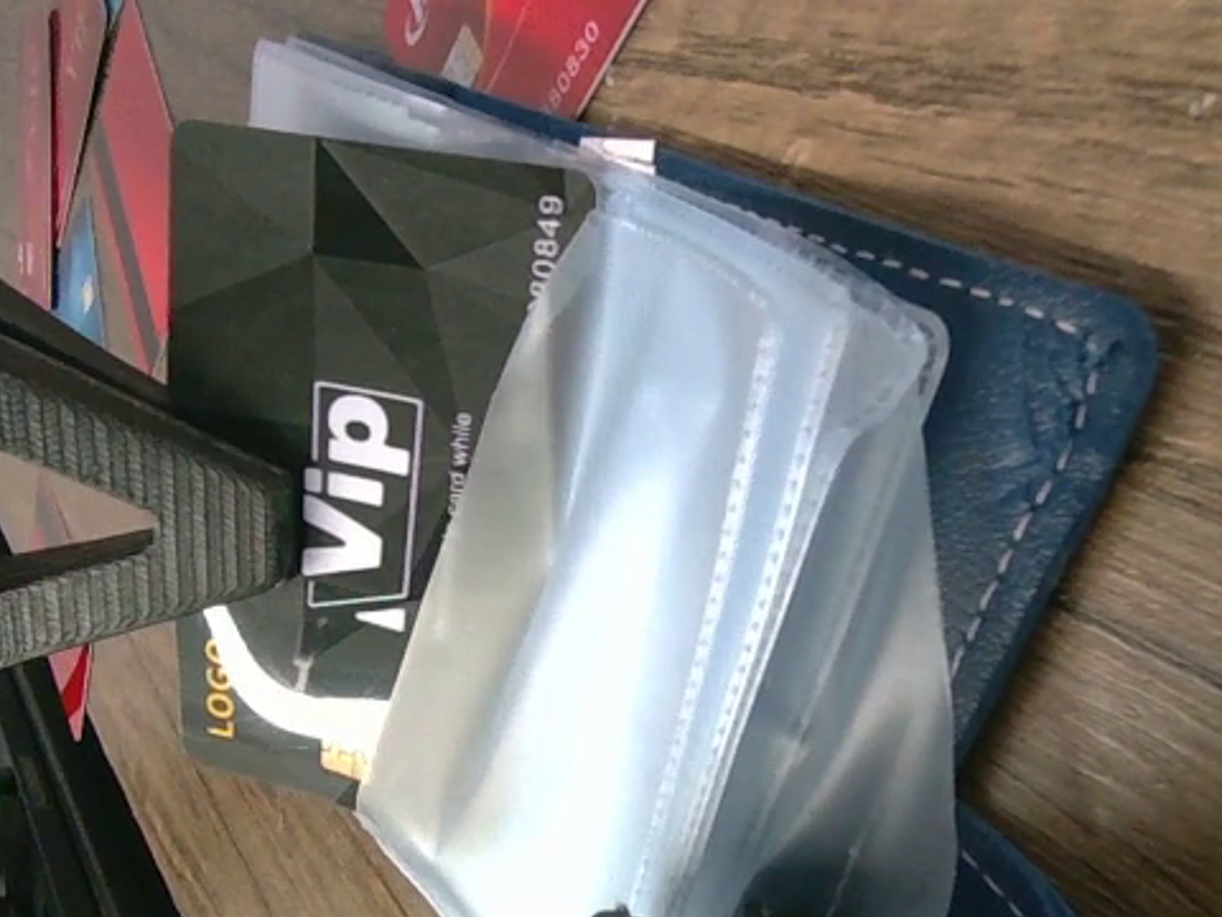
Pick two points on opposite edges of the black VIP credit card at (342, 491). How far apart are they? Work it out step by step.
Real span ≈ 6.9 cm
Edges: (316, 695), (387, 149)
Span in the image = √((387 − 316)² + (695 − 149)²) = 551 px
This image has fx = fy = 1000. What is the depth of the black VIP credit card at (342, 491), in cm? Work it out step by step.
Distance = focal length × real span / span in the image = 1000 × 6.9 / 551 = 12.5 cm
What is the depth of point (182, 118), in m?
0.224
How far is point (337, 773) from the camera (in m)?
0.137
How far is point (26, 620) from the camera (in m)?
0.121
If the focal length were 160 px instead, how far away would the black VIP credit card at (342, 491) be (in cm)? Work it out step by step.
Distance = focal length × real span / span in the image = 160 × 6.9 / 551 = 2.0 cm
